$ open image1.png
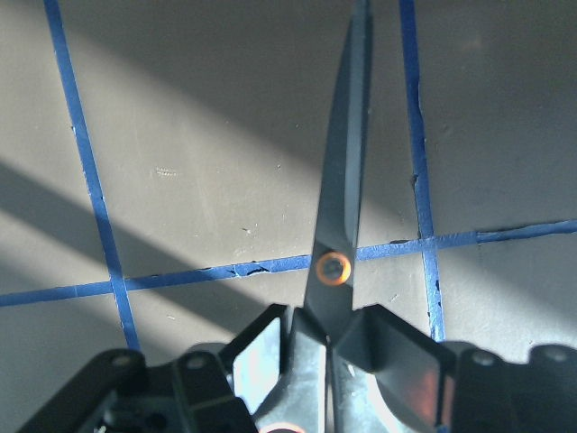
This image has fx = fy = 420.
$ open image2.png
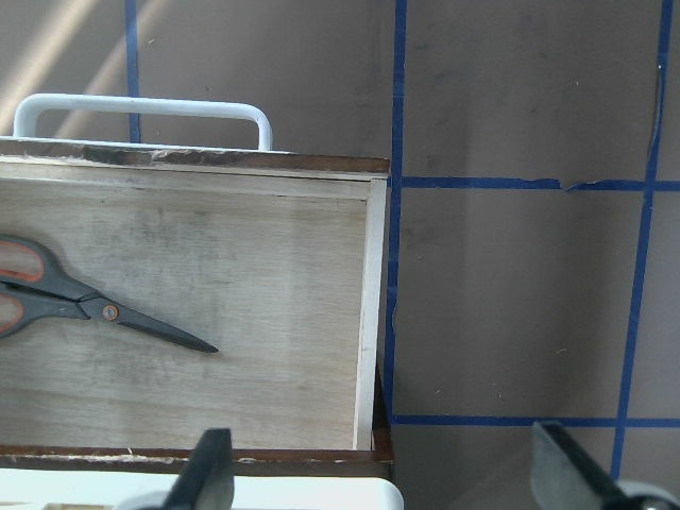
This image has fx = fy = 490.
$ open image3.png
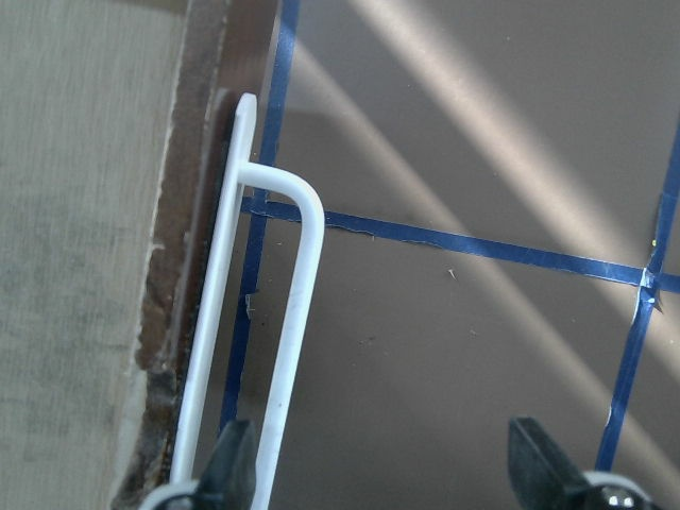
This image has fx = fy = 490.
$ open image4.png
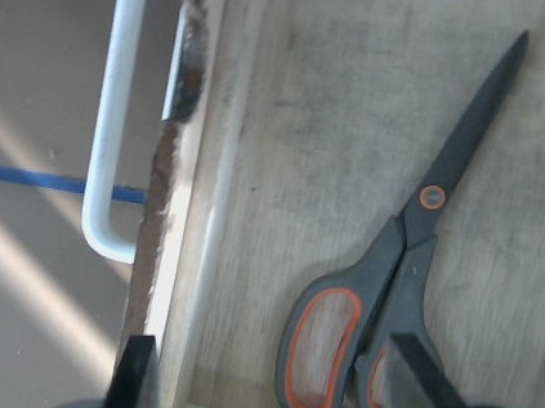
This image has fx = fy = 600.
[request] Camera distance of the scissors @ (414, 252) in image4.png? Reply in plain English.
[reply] The depth is 26.4 centimetres.
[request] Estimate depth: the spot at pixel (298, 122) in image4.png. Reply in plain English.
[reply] Roughly 27.3 centimetres.
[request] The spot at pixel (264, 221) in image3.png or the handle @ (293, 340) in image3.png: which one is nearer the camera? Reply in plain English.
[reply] The handle @ (293, 340) in image3.png is the nearer one.
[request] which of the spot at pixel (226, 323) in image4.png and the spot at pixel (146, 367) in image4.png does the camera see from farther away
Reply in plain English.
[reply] That's the spot at pixel (226, 323) in image4.png.
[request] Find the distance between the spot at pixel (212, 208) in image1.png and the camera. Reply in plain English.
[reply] Looks like 31.0 centimetres.
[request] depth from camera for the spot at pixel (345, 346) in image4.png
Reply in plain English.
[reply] The spot at pixel (345, 346) in image4.png sits about 27.1 centimetres away.
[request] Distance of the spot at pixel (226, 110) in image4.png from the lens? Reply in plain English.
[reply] The spot at pixel (226, 110) in image4.png sits about 24.5 centimetres away.
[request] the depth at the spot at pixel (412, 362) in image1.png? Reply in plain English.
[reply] 11.4 centimetres or so.
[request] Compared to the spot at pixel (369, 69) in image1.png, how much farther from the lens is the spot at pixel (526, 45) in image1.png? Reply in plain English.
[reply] Estimated 15.9 centimetres.
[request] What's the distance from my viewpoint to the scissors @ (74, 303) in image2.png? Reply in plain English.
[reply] Roughly 35.2 centimetres from the viewpoint.
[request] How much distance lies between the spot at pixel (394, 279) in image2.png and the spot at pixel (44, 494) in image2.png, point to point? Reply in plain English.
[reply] Estimated: 31.7 centimetres.
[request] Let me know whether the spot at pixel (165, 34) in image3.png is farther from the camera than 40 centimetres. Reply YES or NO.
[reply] NO.
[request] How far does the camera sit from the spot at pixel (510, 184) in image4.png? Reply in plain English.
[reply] 26.6 centimetres from the camera.
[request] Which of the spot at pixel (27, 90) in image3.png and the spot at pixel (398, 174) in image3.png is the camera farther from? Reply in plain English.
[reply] The spot at pixel (398, 174) in image3.png is deeper.
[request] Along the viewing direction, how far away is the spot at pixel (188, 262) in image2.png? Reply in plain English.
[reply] Roughly 35.7 centimetres.
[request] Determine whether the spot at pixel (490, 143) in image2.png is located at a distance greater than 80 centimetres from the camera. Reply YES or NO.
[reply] NO.
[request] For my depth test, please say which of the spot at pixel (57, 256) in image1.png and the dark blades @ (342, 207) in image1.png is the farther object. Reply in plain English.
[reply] The spot at pixel (57, 256) in image1.png, by depth.
